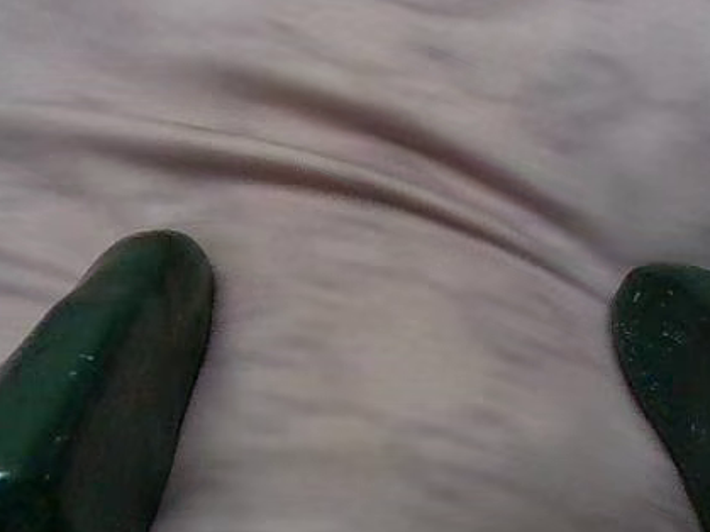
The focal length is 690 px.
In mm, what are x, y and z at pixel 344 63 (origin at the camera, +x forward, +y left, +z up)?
(114, 2, 34)

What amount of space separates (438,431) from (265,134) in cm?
5.5

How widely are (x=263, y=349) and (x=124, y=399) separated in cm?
2.9

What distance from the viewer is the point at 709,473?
76mm

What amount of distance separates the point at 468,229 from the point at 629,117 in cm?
3.3

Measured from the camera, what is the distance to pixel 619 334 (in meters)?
0.097

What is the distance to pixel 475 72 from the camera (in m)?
0.116

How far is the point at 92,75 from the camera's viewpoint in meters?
0.116

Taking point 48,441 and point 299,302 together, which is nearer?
point 48,441

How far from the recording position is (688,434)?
0.081 metres

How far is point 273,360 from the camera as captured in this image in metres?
0.095

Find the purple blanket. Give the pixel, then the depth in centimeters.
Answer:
[392, 155], 11.0 centimeters

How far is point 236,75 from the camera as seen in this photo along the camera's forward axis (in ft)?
0.373

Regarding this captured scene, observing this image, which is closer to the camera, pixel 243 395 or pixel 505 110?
pixel 243 395

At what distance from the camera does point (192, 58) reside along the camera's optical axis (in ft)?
0.376

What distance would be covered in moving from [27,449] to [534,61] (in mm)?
97

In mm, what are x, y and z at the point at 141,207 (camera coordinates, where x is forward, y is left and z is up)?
(109, 34, 9)

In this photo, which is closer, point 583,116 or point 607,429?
point 607,429
